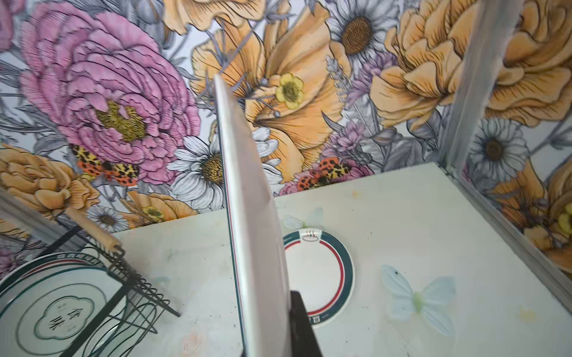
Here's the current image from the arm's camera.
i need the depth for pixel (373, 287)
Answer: Approximately 34.6 centimeters
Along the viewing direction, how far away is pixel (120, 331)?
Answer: Approximately 42.9 centimeters
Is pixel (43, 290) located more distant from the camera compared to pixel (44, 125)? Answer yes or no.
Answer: No
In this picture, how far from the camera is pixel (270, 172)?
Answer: Approximately 53.7 centimeters
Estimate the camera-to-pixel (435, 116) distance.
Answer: Approximately 44.8 centimeters
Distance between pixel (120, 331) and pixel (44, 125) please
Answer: Approximately 46.3 centimeters
